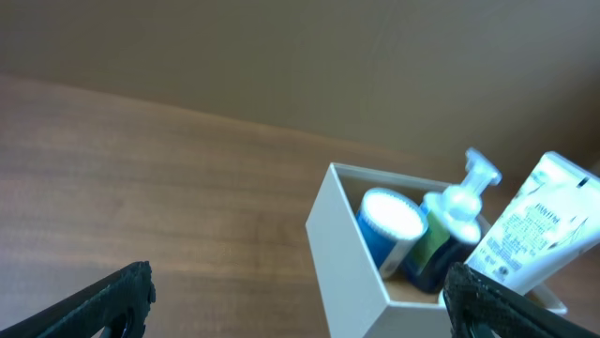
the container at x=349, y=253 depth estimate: 28.6 centimeters.
